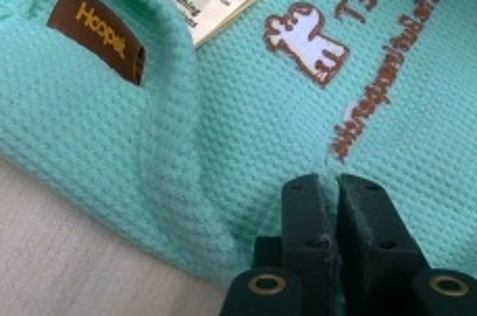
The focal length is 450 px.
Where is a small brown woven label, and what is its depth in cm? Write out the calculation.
Position in the image: (82, 19)
Opposite edges: (59, 2), (143, 60)
Size in pixels = √((143 − 59)² + (60 − 2)²) = 102 px
Real size ≈ 2.3 cm
Depth = focal length × real size ÷ size in pixels = 450 × 2.3 ÷ 102 = 10.1 cm
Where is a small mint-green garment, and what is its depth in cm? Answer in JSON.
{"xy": [432, 59], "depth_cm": 12.1}
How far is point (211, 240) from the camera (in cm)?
8.9
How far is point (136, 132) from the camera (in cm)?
9.5
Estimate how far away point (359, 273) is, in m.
0.076
